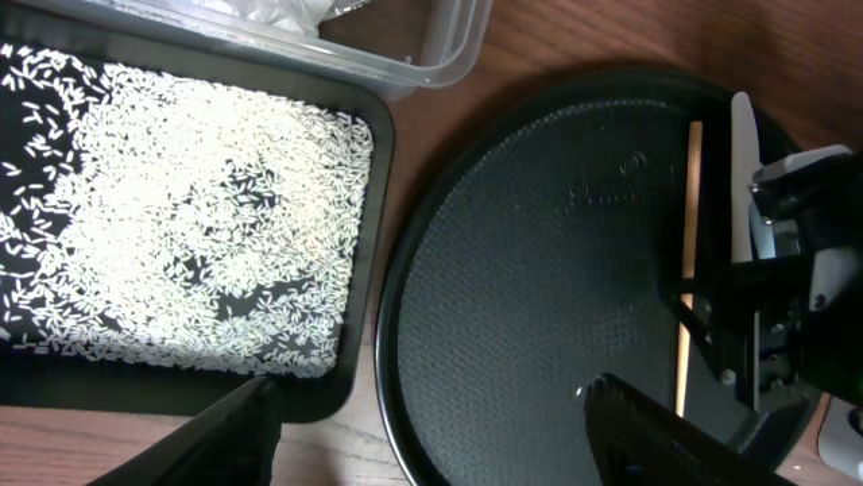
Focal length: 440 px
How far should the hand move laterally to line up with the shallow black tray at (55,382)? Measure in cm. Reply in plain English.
Relative to the jaws, the side-to-side position of the shallow black tray at (55,382) is 20.8 cm left.

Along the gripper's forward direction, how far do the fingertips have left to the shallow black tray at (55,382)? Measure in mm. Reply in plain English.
The forward offset of the shallow black tray at (55,382) from the gripper's fingertips along the approach axis is 109 mm.

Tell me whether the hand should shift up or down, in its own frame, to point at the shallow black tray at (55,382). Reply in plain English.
In the gripper frame, pointing straight at the shallow black tray at (55,382) requires the gripper to move down.

